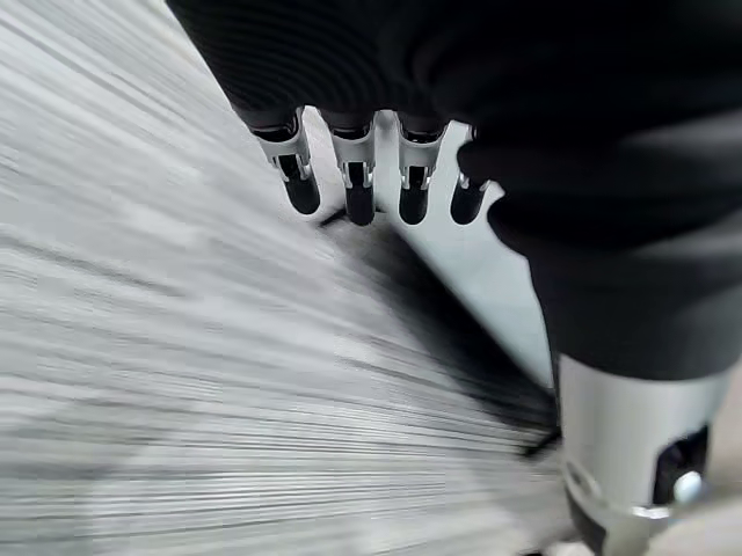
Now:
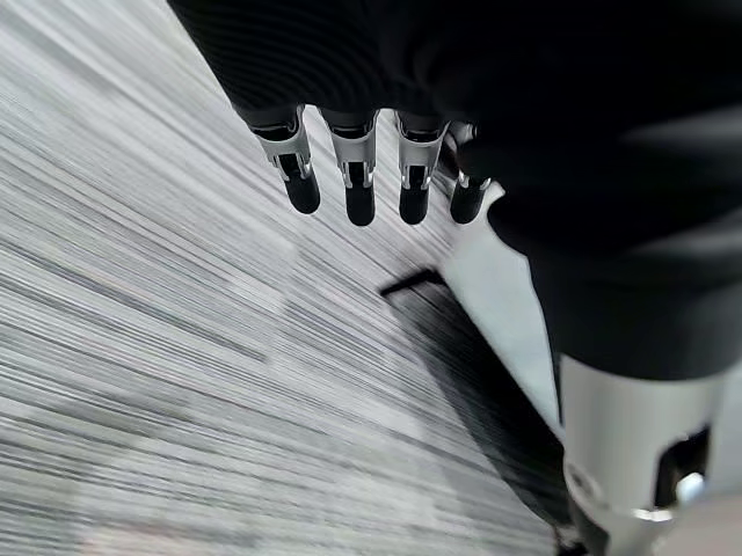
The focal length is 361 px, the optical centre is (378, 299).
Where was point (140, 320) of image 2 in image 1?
out of view
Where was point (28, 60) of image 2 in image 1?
out of view
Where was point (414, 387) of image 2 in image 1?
[366, 317]
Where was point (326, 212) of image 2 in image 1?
[238, 142]
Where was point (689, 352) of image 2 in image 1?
on the gripper
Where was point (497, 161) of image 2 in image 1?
on the gripper
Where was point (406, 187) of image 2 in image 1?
on the gripper
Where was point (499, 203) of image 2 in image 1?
on the gripper
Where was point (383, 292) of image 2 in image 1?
[318, 226]
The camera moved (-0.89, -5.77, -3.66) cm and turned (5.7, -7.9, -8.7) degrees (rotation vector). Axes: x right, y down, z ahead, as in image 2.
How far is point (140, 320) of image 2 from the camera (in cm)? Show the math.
Match in image 1: out of view, so can't triangulate
Depth: about 31.4 cm
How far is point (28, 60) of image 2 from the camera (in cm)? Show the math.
Match in image 1: out of view, so can't triangulate
Depth: about 36.6 cm
